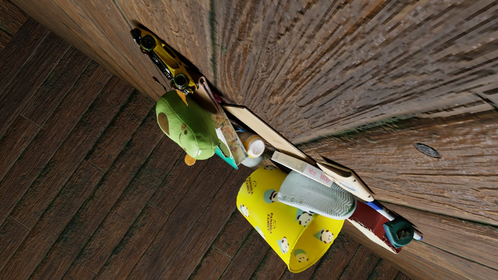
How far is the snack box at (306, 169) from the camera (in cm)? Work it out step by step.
Opposite edges: (273, 153), (332, 182)
Physical span across the view ≈ 15.5 cm
Apparent span = √((332 − 273)² + (182 − 153)²) = 66 px
Focal length ≈ 360 px
Depth = focal length × physical span / apparent span = 360 × 15.5 / 66 = 84.5 cm
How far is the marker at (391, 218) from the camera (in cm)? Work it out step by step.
Opposite edges: (370, 201), (422, 238)
Physical span across the view ≈ 13.4 cm
Apparent span = √((422 − 370)² + (238 − 201)²) = 64 px
Depth = focal length × physical span / apparent span = 360 × 13.4 / 64 = 75.4 cm
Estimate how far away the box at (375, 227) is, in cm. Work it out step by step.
Opposite edges: (353, 213), (401, 249)
Physical span across the view ≈ 14.2 cm
Apparent span = √((401 − 353)² + (249 − 213)²) = 60 px
Depth = focal length × physical span / apparent span = 360 × 14.2 / 60 = 85.2 cm
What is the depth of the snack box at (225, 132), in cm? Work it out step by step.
Opposite edges: (208, 111), (238, 165)
Physical span across the view ≈ 15.9 cm
Apparent span = √((238 − 208)² + (165 − 111)²) = 62 px
Depth = focal length × physical span / apparent span = 360 × 15.9 / 62 = 92.3 cm
